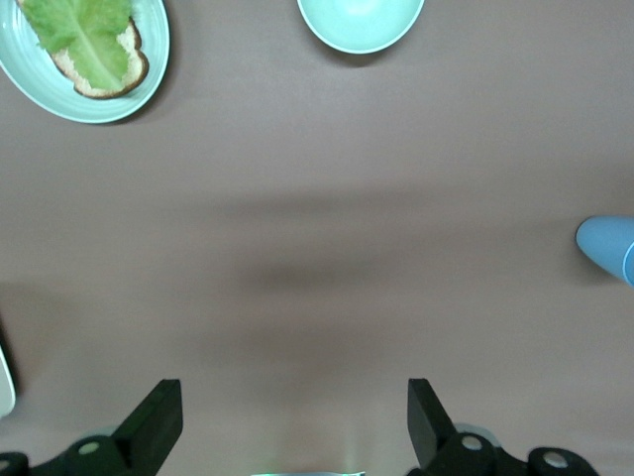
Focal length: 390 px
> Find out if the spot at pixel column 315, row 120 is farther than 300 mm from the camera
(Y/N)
Y.
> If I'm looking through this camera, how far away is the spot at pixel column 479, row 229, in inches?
20.6 in.
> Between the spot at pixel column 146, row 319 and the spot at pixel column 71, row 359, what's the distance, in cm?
13.9 cm.
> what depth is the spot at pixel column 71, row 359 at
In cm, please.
57.7 cm.
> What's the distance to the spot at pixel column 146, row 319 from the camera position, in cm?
55.9 cm.
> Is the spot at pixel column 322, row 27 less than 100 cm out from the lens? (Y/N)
Y.
